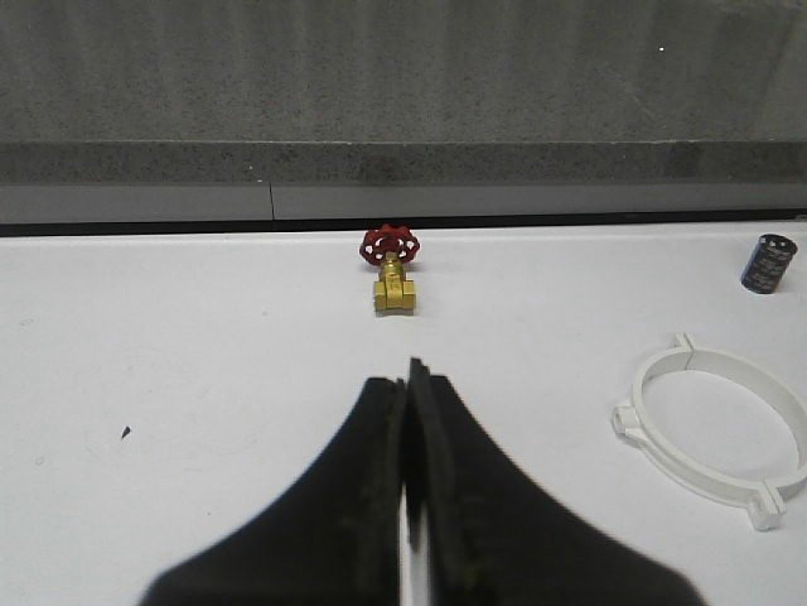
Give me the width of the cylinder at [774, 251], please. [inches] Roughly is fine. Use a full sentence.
For the cylinder at [774, 251], the width is 1 inch.

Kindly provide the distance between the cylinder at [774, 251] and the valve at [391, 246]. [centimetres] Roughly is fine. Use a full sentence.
Between the cylinder at [774, 251] and the valve at [391, 246], the distance is 32 centimetres.

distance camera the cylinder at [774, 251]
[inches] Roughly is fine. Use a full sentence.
Seen from the camera, the cylinder at [774, 251] lies at a depth of 20 inches.

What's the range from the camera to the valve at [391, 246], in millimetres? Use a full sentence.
In this image, the depth of the valve at [391, 246] is roughly 536 millimetres.

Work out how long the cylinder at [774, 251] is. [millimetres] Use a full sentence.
End to end, the cylinder at [774, 251] spans about 53 millimetres.

